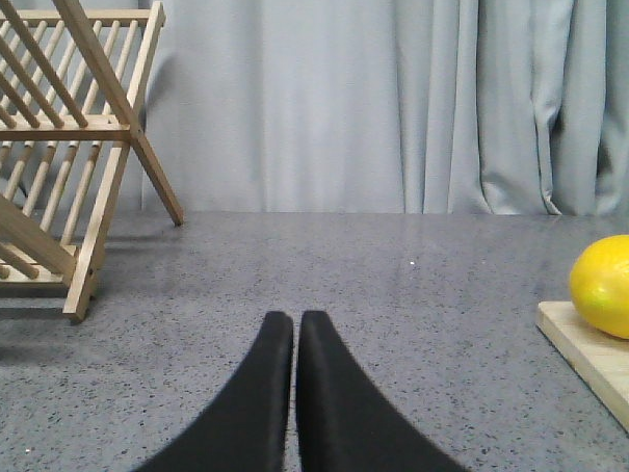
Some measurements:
Where is the lemon at pixel (606, 286) left-right relative to the gripper fingers, and how far? Tell me briefly.
Probably 19.0 cm right.

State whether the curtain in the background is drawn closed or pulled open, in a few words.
Drawn closed

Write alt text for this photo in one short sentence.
A speckled grey tabletop with a wooden rack on the left and a yellow object on a wooden board at the right, in front of a pale curtain.

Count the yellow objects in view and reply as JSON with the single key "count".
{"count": 1}

how far away is the lemon at pixel (606, 286) from the camera in this shot
Answer in a sentence.
It's roughly 31.3 cm from the lens.

